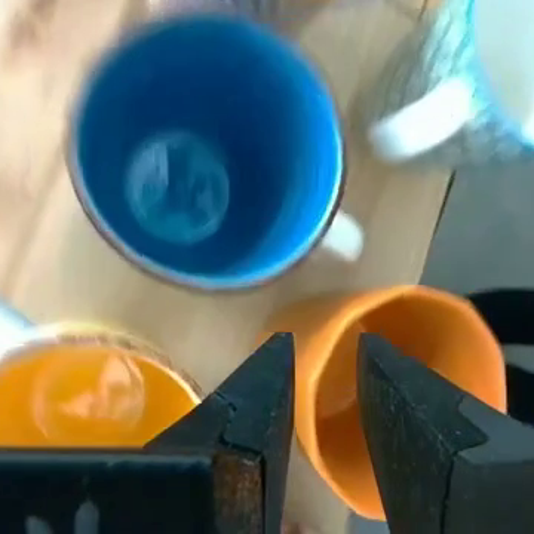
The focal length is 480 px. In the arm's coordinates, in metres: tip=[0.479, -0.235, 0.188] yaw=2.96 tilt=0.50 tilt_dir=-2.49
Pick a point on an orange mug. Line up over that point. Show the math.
Orange mug: at (441, 349)
Where the gripper would land: (211, 311)
Offset right in the picture ~ 0.091 m
Offset up in the picture ~ -0.016 m
Picture right, in the arm's axes = (cos(yaw), sin(yaw)) = (cos(2.96), sin(2.96)) = (-0.984, 0.181)
Picture up, in the arm's axes = (-sin(yaw), cos(yaw)) = (-0.181, -0.984)
Move = offset right * picture right + offset up * picture up = 0.091 * (-0.984, 0.181) + (-0.016) * (-0.181, -0.984) = (-0.087, 0.032) m
New position = tip + move = (0.479, -0.235) + (-0.087, 0.032) = (0.392, -0.203) m
Length of the move = sqrt((-0.087)**2 + 0.032**2) = 0.093 m
Already lined up (within 0.02 m)? 0.093 >= 0.02, so no
